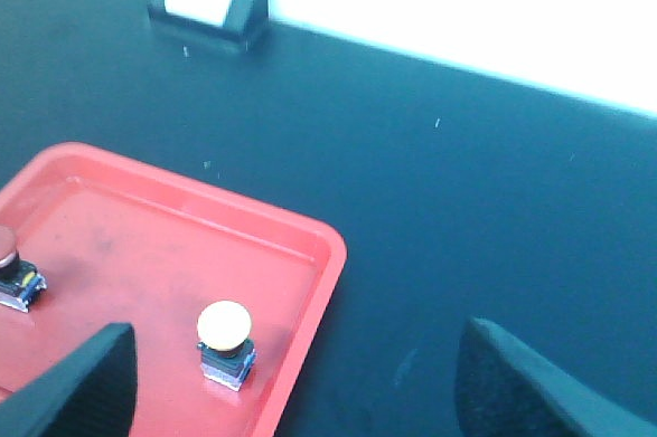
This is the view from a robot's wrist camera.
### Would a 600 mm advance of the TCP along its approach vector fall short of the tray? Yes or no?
No.

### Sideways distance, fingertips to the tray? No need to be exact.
Just about 147 mm left.

